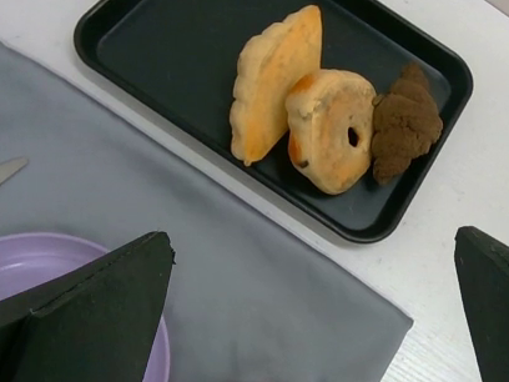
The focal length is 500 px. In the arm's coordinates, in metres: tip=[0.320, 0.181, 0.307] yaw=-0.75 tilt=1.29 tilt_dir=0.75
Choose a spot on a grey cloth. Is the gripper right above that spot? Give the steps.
Grey cloth: at (261, 310)
Where the gripper would land: (245, 333)
Error right in the image: about 0.011 m
Error up in the image: about 0.019 m
Image right, in the arm's axes = (cos(yaw), sin(yaw)) = (cos(-0.75), sin(-0.75)) = (0.732, -0.682)
Image up, in the arm's axes = (-sin(yaw), cos(yaw)) = (0.682, 0.732)
Move = error right * image right + error up * image up = 0.011 * (0.732, -0.682) + 0.019 * (0.682, 0.732) = (0.021, 0.006) m
Target = tip + move = (0.320, 0.181) + (0.021, 0.006) = (0.341, 0.187) m
Distance to move = sqrt(0.021^2 + 0.006^2) = 0.022 m
Lined up (within 0.02 m)? 0.022 >= 0.02, so no
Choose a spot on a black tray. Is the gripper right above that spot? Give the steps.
Black tray: at (167, 34)
Where the gripper would land: (245, 333)
Error right in the image: about -0.094 m
Error up in the image: about 0.276 m
Image right, in the arm's axes = (cos(yaw), sin(yaw)) = (cos(-0.75), sin(-0.75)) = (0.732, -0.682)
Image up, in the arm's axes = (-sin(yaw), cos(yaw)) = (0.682, 0.732)
Move = error right * image right + error up * image up = -0.094 * (0.732, -0.682) + 0.276 * (0.682, 0.732) = (0.119, 0.266) m
Target = tip + move = (0.320, 0.181) + (0.119, 0.266) = (0.439, 0.447) m
Distance to move = sqrt(0.119^2 + 0.266^2) = 0.291 m
Lined up (within 0.02 m)? 0.291 >= 0.02, so no
